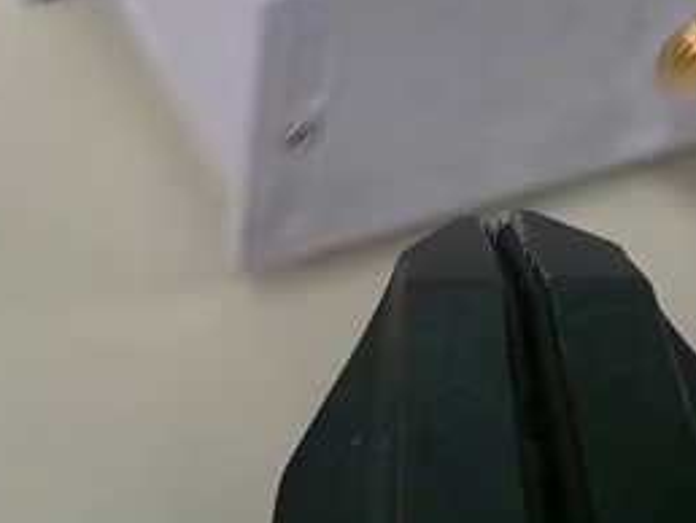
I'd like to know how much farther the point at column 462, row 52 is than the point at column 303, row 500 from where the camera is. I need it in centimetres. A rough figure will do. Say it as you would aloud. eight centimetres
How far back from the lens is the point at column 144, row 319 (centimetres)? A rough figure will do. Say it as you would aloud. sixteen centimetres
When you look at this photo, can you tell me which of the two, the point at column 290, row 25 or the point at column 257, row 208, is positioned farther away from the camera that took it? the point at column 257, row 208
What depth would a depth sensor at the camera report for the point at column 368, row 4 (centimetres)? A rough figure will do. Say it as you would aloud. thirteen centimetres
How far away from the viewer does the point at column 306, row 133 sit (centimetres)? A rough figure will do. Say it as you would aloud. fourteen centimetres
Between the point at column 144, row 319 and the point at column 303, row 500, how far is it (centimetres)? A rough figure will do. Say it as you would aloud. ten centimetres
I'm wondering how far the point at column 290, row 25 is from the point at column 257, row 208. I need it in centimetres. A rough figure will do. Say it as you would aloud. three centimetres
